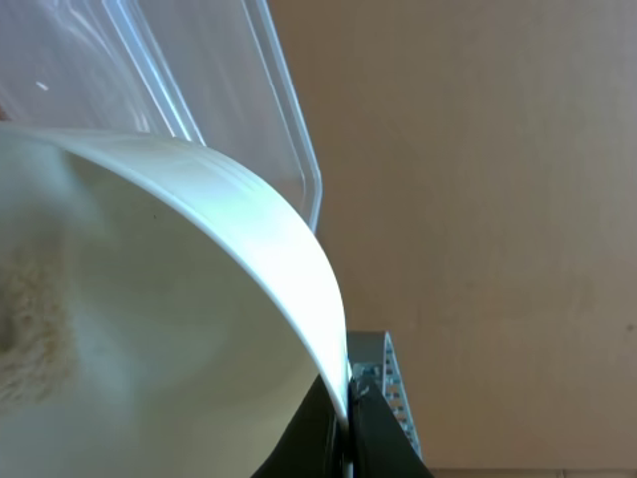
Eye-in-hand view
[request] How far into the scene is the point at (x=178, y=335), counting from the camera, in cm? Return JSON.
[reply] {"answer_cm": 13.9}
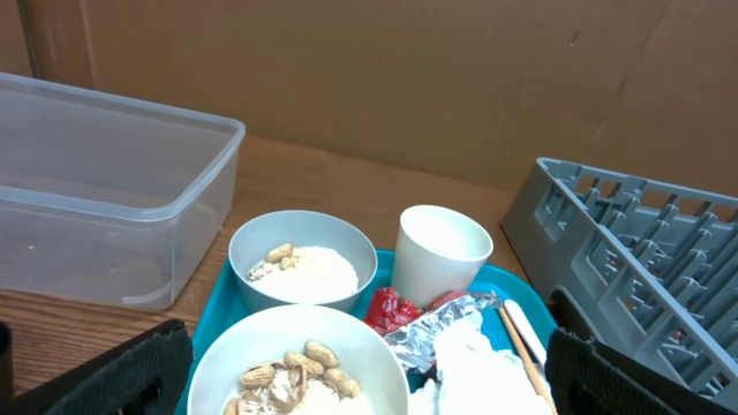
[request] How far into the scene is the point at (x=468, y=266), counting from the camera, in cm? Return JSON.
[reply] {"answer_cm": 27.6}
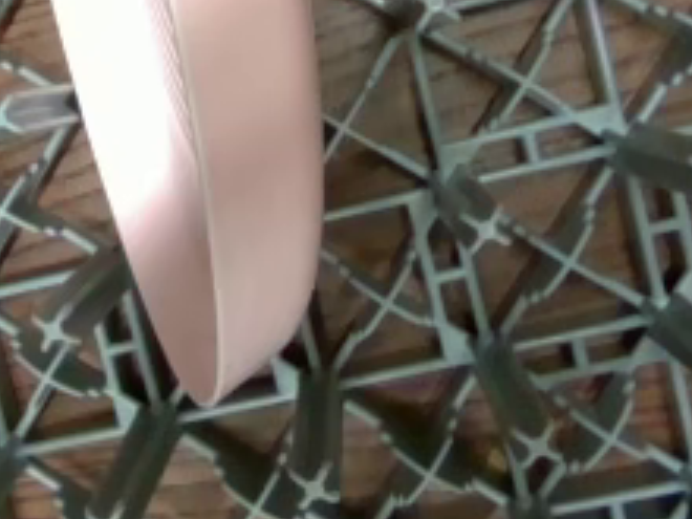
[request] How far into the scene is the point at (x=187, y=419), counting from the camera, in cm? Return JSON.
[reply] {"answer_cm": 33.3}
